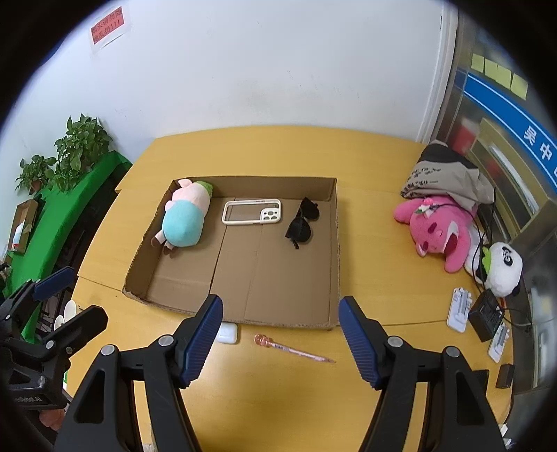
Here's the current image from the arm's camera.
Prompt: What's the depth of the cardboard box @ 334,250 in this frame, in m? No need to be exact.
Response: 0.43 m.

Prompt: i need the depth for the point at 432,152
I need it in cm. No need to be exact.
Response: 54 cm.

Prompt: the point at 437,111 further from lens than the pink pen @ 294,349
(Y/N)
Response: Y.

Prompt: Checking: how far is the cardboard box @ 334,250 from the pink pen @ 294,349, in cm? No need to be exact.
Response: 21 cm.

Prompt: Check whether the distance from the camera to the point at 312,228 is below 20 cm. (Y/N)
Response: N.

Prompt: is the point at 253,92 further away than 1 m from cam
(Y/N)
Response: N.

